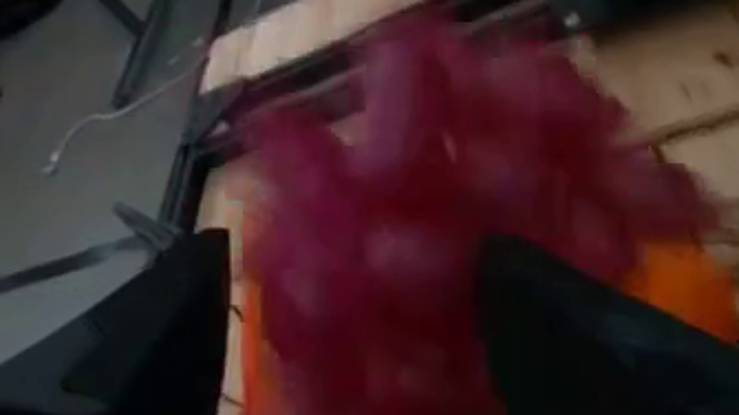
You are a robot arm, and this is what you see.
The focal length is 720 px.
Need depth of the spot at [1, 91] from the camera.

Roughly 3494 mm from the viewpoint.

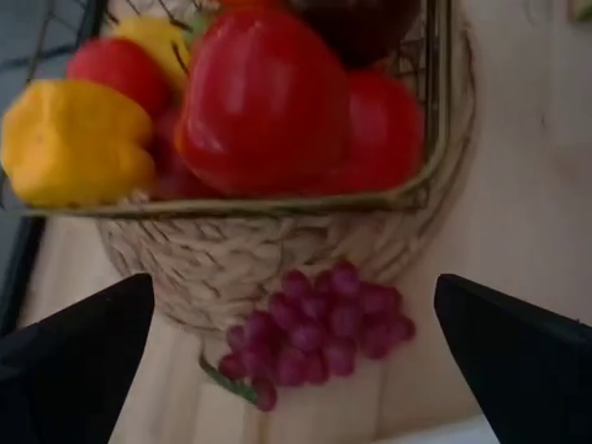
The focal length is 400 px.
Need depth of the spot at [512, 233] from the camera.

Roughly 254 mm from the viewpoint.

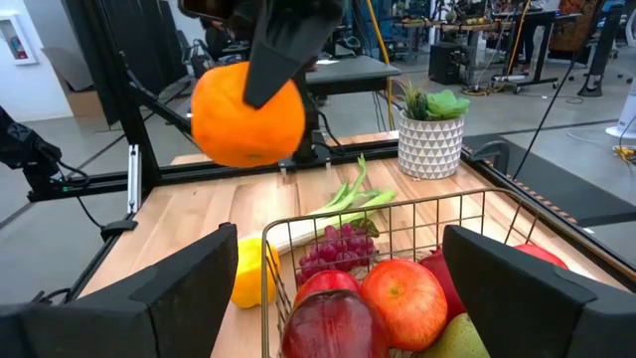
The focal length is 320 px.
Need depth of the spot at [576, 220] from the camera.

Roughly 1834 mm from the viewpoint.

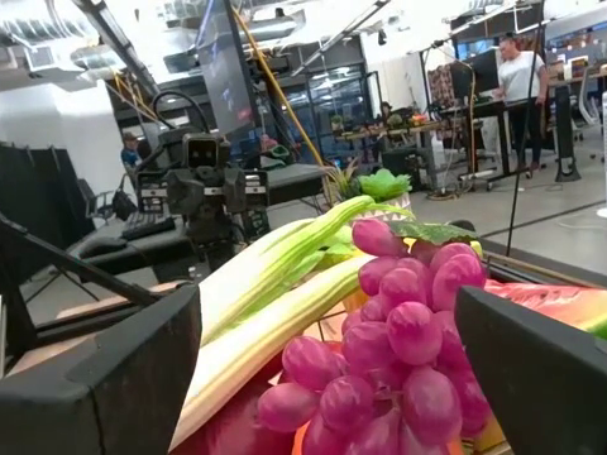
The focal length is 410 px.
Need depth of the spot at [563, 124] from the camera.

Roughly 4341 mm from the viewpoint.

